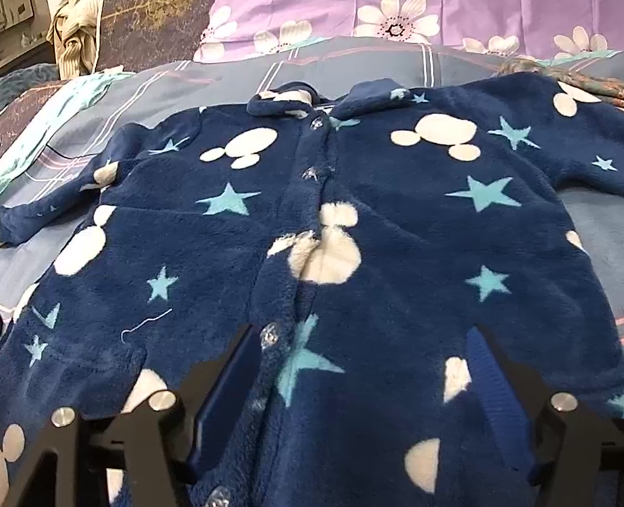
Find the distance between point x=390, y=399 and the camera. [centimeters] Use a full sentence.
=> Point x=390, y=399 has a depth from the camera of 15.5 centimeters.
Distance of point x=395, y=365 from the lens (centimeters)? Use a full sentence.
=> Point x=395, y=365 lies at roughly 16.8 centimeters from the camera.
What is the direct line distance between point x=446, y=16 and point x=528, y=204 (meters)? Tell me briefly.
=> Straight-line distance, point x=446, y=16 to point x=528, y=204: 0.880 meters.
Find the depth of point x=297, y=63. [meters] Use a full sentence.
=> Seen from the camera, point x=297, y=63 lies at a depth of 0.690 meters.
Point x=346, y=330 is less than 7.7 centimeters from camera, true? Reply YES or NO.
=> NO
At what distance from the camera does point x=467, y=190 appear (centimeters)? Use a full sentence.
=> From the viewpoint of this photo, point x=467, y=190 is 26.6 centimeters away.
